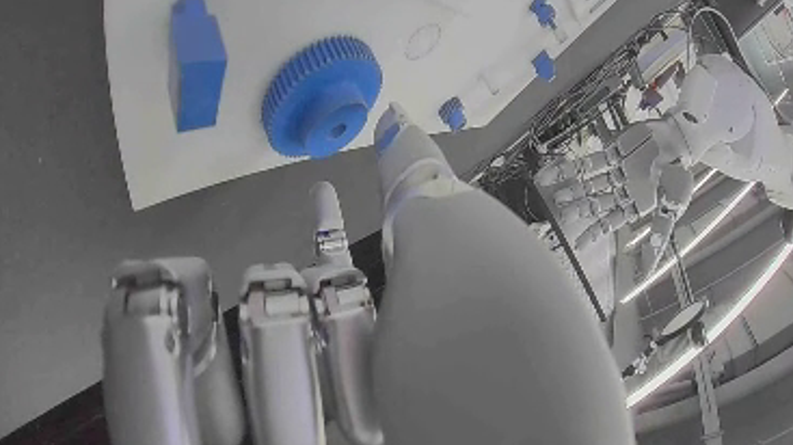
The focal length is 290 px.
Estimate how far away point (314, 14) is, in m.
0.09
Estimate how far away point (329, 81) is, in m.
0.11
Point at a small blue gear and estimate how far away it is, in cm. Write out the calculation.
Position in the image: (327, 91)
Opposite edges: (291, 156), (351, 37)
Size in pixels = sqrt((351 - 291)**2 + (156 - 37)**2) = 133 px
Actual size ~ 5.6 cm
Depth = focal length * actual size / size in pixels = 290 * 5.6 / 133 = 12.2 cm
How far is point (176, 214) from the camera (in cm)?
14.3
